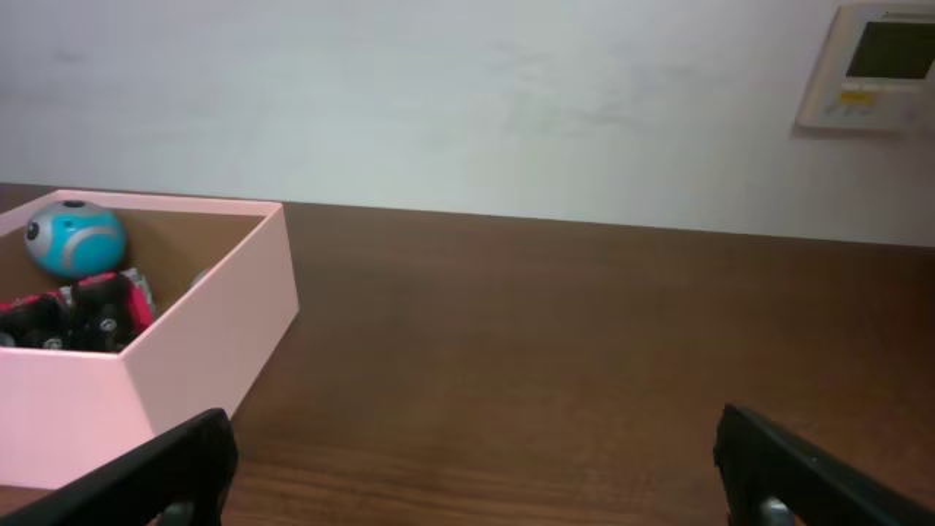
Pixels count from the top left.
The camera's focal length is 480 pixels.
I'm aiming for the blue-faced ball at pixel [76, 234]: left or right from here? Left.
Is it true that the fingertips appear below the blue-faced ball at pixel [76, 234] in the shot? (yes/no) Yes.
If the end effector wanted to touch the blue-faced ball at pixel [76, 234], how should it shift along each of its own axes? Left: 28.3 cm, then down: 5.3 cm, then forward: 24.4 cm.
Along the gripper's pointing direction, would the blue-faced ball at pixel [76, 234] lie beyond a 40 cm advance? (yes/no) No.
